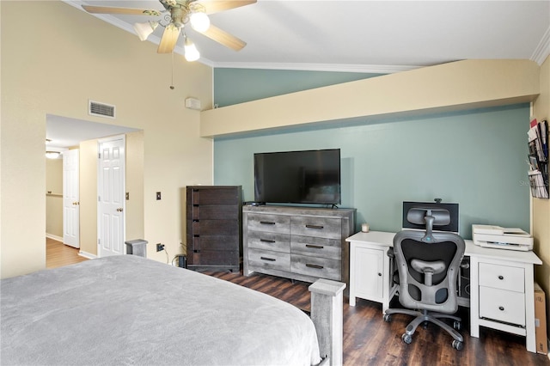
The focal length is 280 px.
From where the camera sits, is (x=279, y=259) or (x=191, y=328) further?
(x=279, y=259)

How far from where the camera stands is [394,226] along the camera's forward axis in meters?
3.28

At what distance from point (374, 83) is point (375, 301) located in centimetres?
237

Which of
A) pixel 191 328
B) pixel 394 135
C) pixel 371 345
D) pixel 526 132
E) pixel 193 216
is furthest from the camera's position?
pixel 193 216

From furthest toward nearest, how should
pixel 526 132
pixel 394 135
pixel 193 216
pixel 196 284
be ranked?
pixel 193 216 > pixel 394 135 > pixel 526 132 > pixel 196 284

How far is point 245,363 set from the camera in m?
0.95

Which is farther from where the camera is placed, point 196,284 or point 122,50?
point 122,50

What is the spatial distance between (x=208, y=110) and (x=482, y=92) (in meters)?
3.53

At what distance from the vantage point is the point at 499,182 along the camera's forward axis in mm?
2750

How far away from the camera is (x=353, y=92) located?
3.15 metres

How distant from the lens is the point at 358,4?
6.89ft

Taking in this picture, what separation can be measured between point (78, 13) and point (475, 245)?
469 cm

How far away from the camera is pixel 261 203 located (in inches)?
157

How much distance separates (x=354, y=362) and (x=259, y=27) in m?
3.15

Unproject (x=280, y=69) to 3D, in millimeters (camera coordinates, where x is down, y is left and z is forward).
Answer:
(-1664, -82, 4055)

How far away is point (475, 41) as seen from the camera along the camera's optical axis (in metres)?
2.20

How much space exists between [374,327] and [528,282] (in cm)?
125

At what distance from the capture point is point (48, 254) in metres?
4.91

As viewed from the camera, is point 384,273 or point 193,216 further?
point 193,216

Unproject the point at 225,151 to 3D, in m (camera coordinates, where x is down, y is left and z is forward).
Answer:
(-0.52, 0.82, 4.61)

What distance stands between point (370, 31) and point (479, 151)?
1.65m

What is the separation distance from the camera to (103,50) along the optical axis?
323 cm

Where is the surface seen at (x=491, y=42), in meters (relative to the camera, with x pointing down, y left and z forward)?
(-1.09, -1.68, 2.15)
